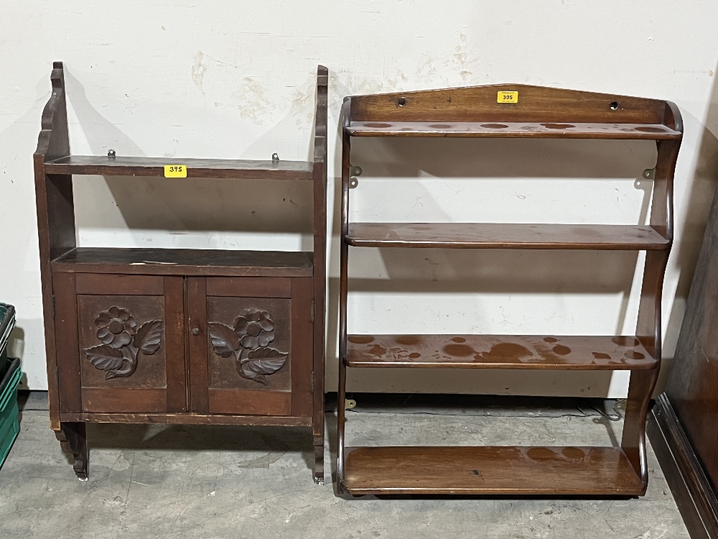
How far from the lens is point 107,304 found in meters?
2.40

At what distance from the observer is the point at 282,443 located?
9.35ft

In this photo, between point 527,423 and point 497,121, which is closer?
point 497,121

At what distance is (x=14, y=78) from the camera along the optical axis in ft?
8.49

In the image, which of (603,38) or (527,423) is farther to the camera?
(527,423)

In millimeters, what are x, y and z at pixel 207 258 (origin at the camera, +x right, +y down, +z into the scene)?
(-511, -37, 2479)

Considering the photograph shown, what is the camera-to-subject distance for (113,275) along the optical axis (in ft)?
7.77

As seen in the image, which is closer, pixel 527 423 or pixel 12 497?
pixel 12 497

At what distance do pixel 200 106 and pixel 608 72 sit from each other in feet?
4.72

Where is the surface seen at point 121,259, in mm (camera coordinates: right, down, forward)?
(-778, -32, 2416)

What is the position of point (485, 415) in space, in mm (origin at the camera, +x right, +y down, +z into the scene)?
(526, 606, 3072)

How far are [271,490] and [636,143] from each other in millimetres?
1807

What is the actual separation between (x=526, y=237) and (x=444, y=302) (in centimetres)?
54

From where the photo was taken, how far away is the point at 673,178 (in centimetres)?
247

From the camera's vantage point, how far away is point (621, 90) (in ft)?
8.51

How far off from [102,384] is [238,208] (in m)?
0.79

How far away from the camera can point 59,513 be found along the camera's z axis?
244 centimetres

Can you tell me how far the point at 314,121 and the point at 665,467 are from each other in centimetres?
180

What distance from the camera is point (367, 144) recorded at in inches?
105

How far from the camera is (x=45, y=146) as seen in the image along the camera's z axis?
233cm

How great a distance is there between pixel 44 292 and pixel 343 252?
0.97 metres
